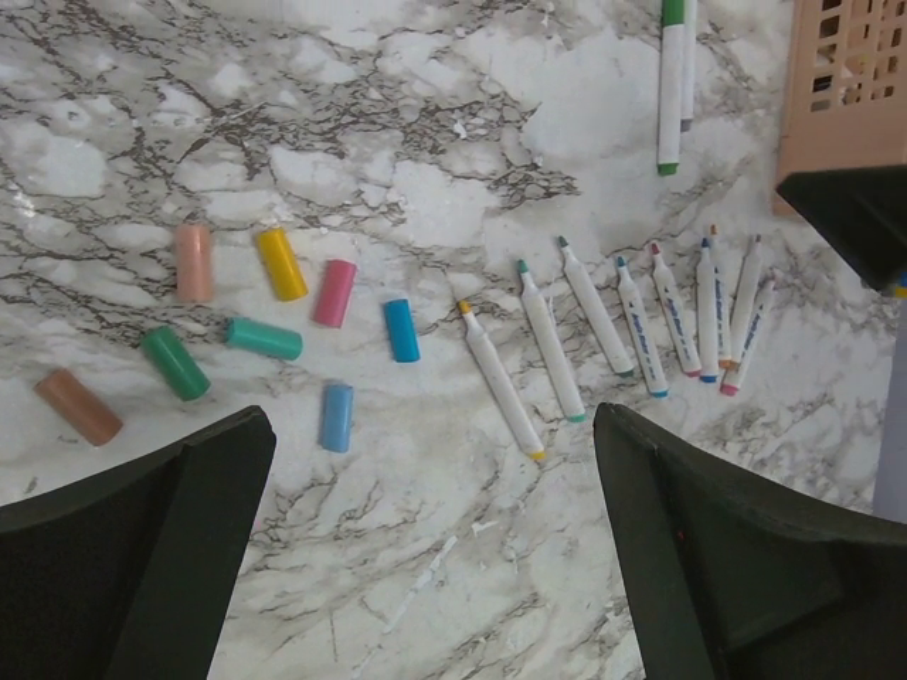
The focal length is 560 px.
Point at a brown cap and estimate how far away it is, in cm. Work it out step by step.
Position in the image: (61, 390)
Opposite edges: (47, 377), (112, 436)
Size in the image = √((112 − 47)² + (436 − 377)²) = 88 px
Physical size ≈ 3.0 cm
Depth = focal length × physical size / size in the image = 560 × 3.0 / 88 = 19.1 cm
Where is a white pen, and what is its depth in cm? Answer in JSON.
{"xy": [581, 282], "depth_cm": 33.7}
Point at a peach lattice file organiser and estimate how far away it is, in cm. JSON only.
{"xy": [845, 106], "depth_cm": 41.8}
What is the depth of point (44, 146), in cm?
19.2
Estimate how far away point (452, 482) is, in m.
0.313
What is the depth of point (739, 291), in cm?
45.0
